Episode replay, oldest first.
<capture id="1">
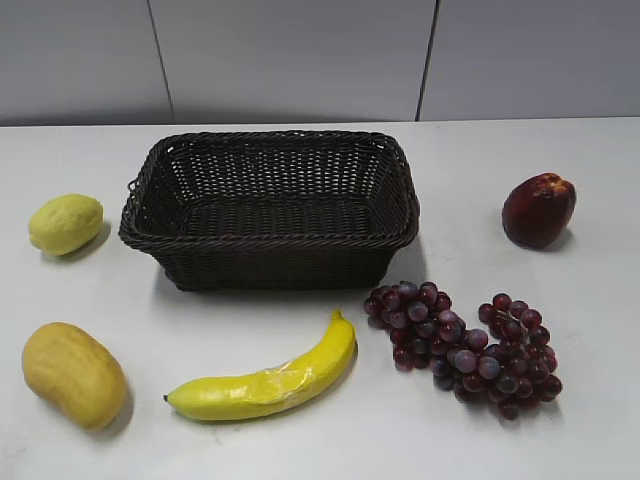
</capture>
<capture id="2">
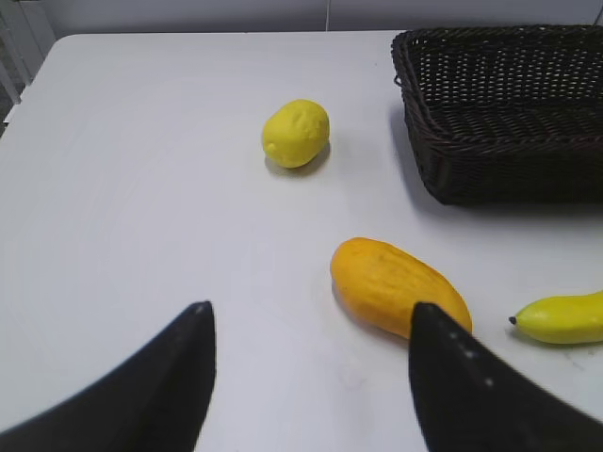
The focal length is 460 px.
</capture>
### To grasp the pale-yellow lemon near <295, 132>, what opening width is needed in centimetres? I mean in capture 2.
7.6 centimetres

